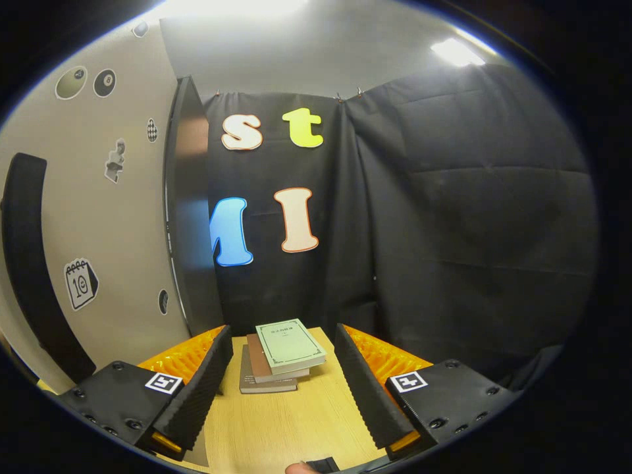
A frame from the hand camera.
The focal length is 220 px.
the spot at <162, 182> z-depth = 26.3 centimeters.
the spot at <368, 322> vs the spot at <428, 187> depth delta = 21.0 centimeters.
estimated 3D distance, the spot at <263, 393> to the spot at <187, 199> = 56.6 centimeters.
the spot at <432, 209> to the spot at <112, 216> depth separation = 56.8 centimeters.
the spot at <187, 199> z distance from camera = 35.8 centimeters.
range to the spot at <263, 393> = 38.5 centimeters.
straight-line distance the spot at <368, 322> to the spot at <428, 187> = 72.9 centimeters.
